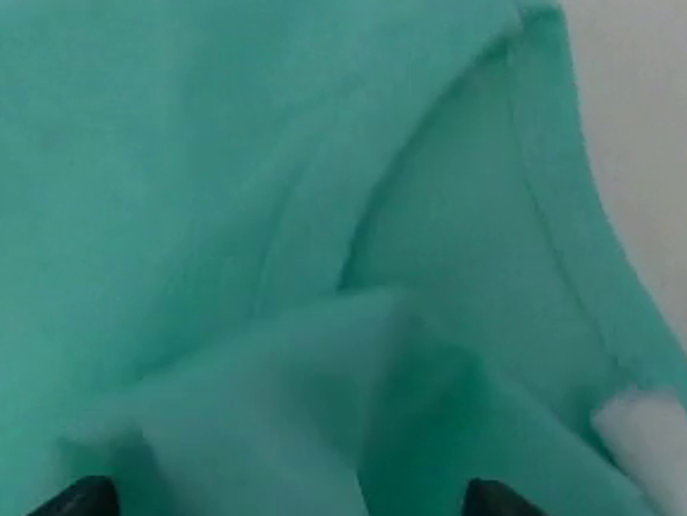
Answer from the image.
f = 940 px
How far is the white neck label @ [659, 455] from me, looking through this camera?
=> I'd say 0.178 metres.
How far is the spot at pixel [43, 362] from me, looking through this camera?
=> I'd say 0.174 metres.
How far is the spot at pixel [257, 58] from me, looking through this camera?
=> I'd say 0.188 metres.
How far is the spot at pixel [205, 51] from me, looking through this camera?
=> I'd say 0.186 metres.
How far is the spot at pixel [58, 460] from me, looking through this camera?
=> I'd say 0.166 metres.
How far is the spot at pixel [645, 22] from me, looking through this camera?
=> I'd say 0.200 metres.
